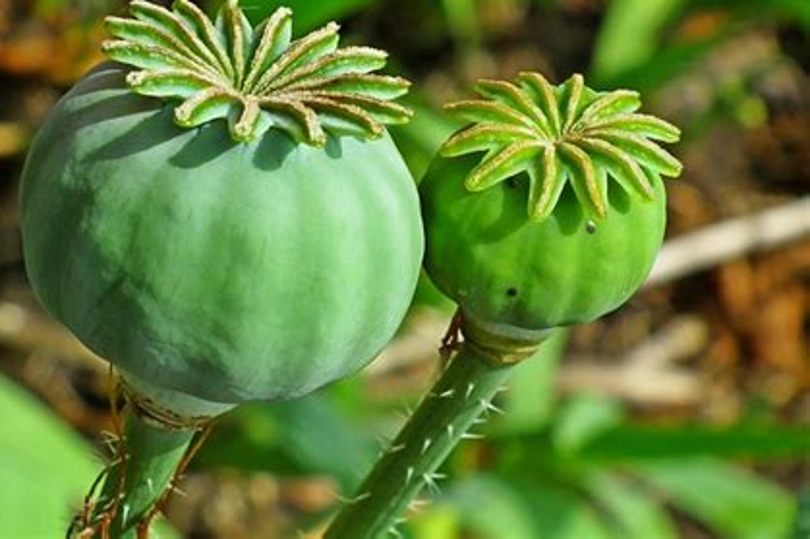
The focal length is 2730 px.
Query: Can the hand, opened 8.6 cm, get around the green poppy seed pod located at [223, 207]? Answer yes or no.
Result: yes
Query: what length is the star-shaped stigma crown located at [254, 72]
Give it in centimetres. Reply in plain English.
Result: around 3.4 cm
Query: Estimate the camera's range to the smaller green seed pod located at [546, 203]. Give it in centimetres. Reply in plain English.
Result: I'd estimate 31.4 cm.
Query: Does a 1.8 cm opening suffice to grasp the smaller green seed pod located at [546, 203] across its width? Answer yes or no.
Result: no
